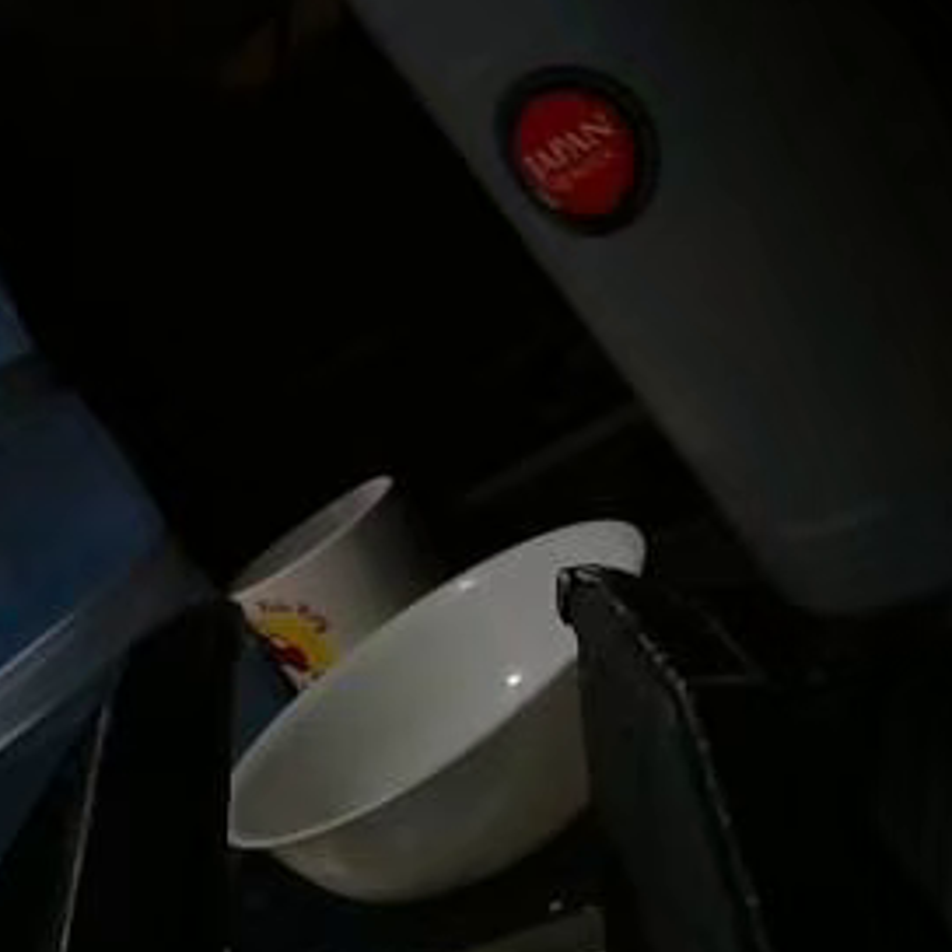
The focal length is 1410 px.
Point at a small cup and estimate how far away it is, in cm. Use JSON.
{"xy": [334, 579], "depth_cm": 57.9}
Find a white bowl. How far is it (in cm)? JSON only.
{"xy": [404, 719], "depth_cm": 50.2}
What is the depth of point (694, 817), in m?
0.08
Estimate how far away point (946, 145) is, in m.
0.38
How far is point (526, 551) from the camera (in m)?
0.50
